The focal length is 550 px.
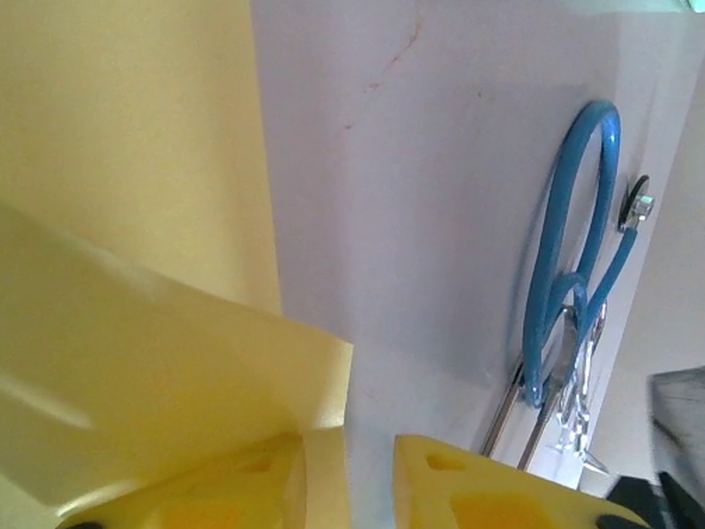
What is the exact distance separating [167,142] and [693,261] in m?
0.673

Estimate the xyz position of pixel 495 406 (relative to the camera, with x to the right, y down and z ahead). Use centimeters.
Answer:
(7.0, 6.9, 27.1)

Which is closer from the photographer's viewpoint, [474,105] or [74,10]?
[74,10]

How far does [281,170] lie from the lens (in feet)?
0.345

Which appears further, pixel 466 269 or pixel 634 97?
pixel 634 97

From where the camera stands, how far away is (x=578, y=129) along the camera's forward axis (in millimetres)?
250

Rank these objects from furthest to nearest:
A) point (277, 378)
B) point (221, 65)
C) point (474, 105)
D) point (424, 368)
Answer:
point (424, 368) → point (474, 105) → point (277, 378) → point (221, 65)

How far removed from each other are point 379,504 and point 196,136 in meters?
0.146

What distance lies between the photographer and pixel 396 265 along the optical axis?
15.3cm

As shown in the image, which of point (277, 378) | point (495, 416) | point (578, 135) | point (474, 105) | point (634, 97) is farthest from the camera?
point (634, 97)

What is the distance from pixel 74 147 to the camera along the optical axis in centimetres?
7.2

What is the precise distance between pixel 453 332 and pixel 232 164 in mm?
127

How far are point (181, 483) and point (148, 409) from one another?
2.1 centimetres

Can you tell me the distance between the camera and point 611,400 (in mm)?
664

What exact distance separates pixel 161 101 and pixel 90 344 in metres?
0.037

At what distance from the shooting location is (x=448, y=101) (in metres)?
0.152

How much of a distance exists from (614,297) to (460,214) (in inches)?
15.52

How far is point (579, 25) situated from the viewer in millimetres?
228

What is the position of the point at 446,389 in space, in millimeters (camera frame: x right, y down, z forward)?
(36, 47, 210)

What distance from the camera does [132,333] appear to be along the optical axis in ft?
0.275

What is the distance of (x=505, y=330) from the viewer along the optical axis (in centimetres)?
25.2

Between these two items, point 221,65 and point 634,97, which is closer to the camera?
point 221,65

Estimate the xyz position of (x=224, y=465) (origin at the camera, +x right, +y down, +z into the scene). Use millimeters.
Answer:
(-18, 29, 79)
